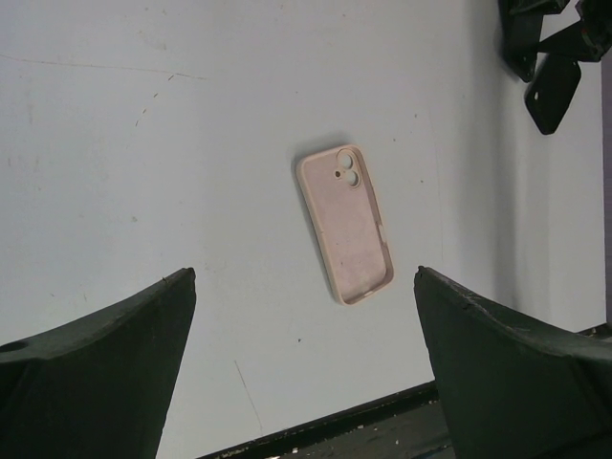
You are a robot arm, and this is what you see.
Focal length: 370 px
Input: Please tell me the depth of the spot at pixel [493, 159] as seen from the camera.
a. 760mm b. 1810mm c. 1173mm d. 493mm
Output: d. 493mm
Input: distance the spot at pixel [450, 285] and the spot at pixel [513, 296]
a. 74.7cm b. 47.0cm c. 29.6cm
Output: b. 47.0cm
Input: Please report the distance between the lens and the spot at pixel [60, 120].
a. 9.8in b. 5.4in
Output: a. 9.8in
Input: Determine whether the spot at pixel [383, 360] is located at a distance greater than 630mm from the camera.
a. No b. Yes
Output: a. No
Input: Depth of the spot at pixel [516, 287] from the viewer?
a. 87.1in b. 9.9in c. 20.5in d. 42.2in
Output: c. 20.5in
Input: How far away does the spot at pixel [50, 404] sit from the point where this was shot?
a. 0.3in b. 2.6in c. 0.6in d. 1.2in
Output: b. 2.6in
